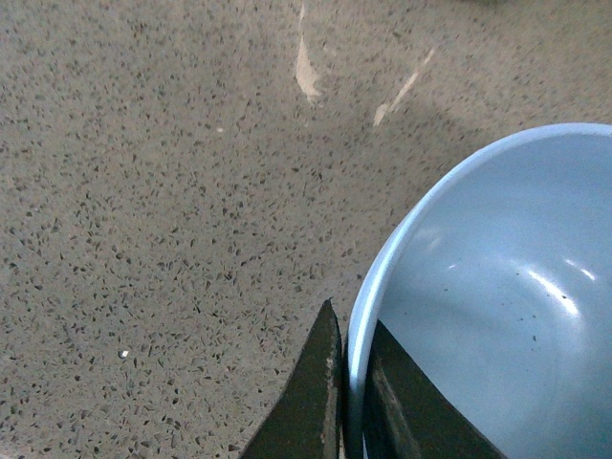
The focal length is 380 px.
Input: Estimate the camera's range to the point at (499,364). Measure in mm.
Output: approx. 130 mm
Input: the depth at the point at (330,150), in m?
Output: approx. 0.179 m
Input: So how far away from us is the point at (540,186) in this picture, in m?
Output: approx. 0.116 m
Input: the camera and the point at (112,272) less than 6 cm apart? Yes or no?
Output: no
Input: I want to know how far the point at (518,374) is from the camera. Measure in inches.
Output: approx. 5.1 in
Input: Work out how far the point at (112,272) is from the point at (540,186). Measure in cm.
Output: approx. 15.6 cm
